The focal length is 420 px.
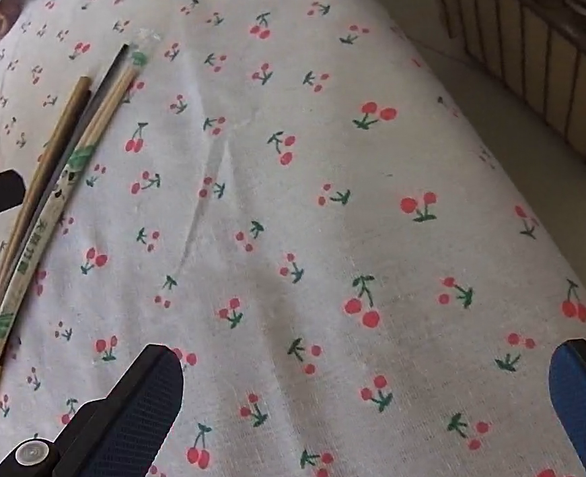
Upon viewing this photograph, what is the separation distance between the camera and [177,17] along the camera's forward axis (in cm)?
26.9

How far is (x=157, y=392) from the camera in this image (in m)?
0.10

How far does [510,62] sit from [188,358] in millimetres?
390

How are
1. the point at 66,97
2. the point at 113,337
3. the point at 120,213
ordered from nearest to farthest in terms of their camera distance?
the point at 113,337 < the point at 120,213 < the point at 66,97

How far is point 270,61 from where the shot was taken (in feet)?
0.76

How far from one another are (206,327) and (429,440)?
0.10 metres

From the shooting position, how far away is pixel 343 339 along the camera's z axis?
174 millimetres

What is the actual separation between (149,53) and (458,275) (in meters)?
0.21

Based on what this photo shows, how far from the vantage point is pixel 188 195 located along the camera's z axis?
22.3 centimetres

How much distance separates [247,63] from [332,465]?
18.5 cm

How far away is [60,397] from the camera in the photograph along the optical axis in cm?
21.6

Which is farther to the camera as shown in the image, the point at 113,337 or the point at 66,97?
the point at 66,97

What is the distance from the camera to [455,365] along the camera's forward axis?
156 mm

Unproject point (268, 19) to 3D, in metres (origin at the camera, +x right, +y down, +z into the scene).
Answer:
(-0.015, -0.113, 0.242)

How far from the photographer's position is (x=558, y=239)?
455 mm

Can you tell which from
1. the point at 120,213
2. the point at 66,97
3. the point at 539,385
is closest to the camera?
the point at 539,385

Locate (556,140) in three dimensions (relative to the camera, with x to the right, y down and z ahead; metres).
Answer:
(0.281, -0.104, 0.474)

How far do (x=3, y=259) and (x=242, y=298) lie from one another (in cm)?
16.2

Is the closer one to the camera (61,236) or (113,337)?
(113,337)

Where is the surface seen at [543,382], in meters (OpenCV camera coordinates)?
(0.080, 0.049, 0.144)

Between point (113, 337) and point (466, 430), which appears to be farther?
point (113, 337)

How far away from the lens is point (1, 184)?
21.4 cm

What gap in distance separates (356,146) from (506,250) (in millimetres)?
72
